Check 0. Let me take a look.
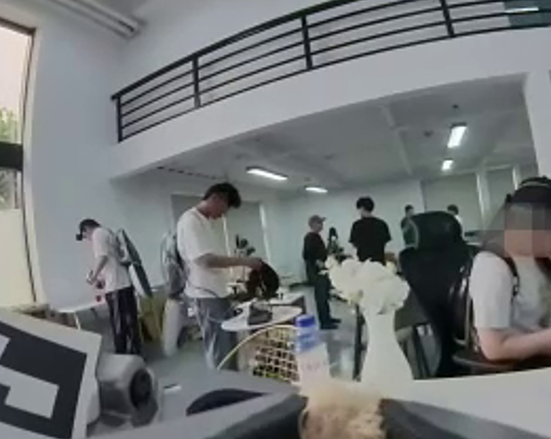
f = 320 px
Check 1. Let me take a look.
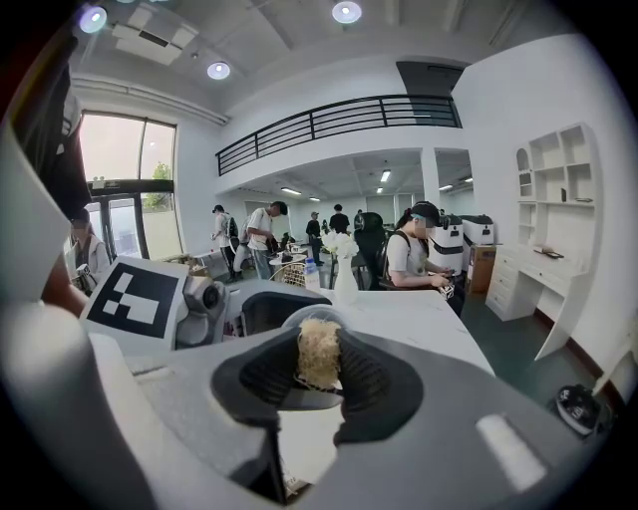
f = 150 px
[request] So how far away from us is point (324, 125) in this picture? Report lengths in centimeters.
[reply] As far as I can tell, point (324, 125) is 261 cm from the camera.
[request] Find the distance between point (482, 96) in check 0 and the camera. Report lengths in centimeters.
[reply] The estimated depth of point (482, 96) in check 0 from the camera is 315 cm.
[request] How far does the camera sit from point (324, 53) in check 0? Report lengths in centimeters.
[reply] Measured from the camera, point (324, 53) in check 0 is 325 cm away.
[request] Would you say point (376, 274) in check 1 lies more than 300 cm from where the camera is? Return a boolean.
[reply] False
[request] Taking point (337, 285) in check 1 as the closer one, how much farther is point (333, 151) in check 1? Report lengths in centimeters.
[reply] Relative to point (337, 285) in check 1, point (333, 151) in check 1 is further back by 195 cm.
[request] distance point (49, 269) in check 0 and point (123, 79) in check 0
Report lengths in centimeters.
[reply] From point (49, 269) in check 0 to point (123, 79) in check 0 it is 295 cm.
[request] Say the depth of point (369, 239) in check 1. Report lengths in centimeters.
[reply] Relative to the camera, point (369, 239) in check 1 sits at a depth of 135 cm.
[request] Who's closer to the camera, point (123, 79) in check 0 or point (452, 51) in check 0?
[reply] In the comparison between point (123, 79) in check 0 and point (452, 51) in check 0, the closer to the camera is point (452, 51) in check 0.
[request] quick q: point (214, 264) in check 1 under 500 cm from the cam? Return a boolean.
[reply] True
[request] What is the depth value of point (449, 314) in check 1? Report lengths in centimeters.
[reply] The camera sees point (449, 314) in check 1 at a depth of 43 cm.
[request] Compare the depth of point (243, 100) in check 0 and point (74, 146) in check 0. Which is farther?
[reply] Given point (243, 100) in check 0 and point (74, 146) in check 0, the farther one from the lens is point (74, 146) in check 0.
